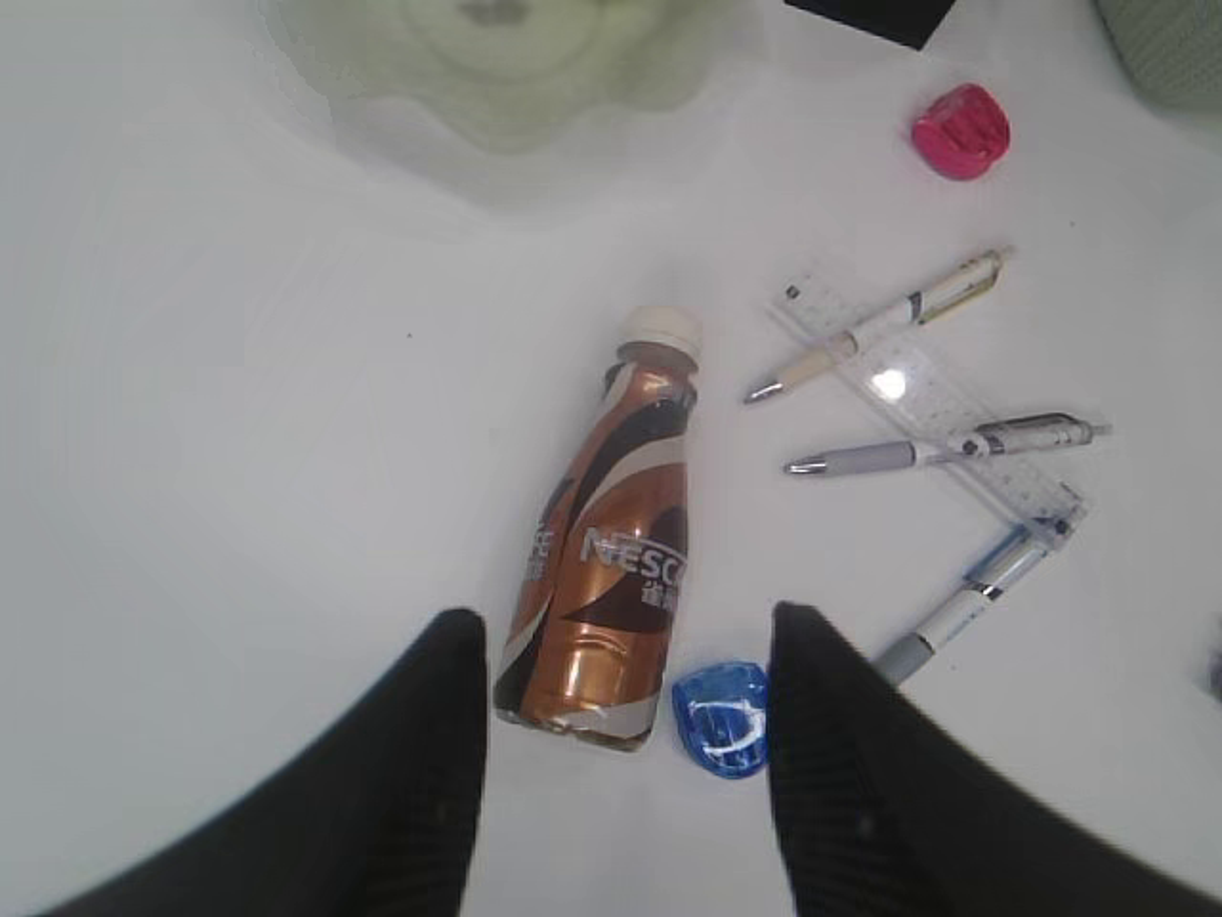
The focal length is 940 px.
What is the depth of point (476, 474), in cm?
38.1
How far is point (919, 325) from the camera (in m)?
0.422
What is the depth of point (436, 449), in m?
0.382
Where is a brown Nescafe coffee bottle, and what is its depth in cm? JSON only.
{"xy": [587, 640], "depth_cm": 31.6}
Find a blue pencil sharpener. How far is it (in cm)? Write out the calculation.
Pixel: (718, 698)
Edge pixels: (719, 665), (719, 774)
Size in the image = 774 - 665 = 109 px
Actual size ≈ 3.9 cm
Distance = focal length · actual size / size in the image = 940 · 3.9 / 109 = 33.6 cm
